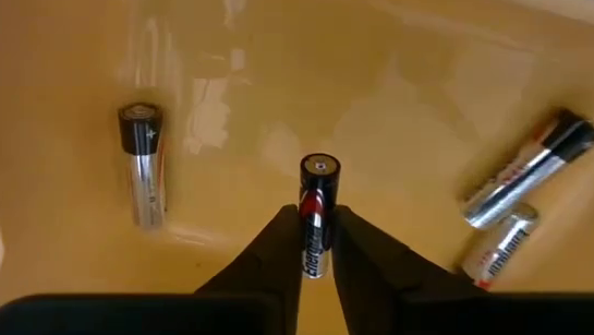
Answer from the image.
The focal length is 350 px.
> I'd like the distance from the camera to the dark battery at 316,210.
about 3.7 inches
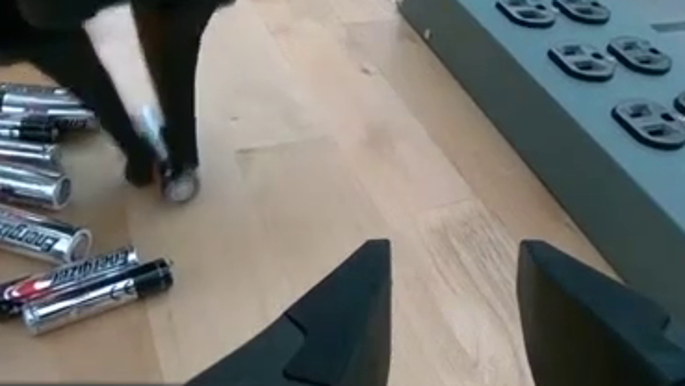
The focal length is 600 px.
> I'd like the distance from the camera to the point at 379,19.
about 14.6 inches
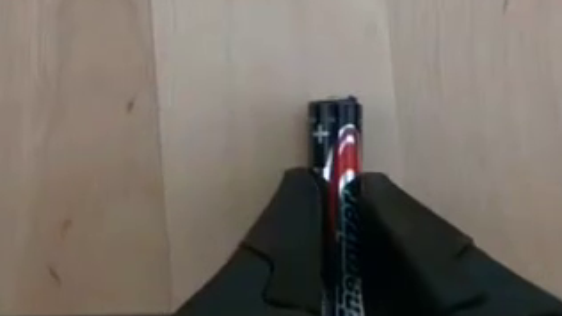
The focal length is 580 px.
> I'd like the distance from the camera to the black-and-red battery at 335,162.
about 3.7 inches
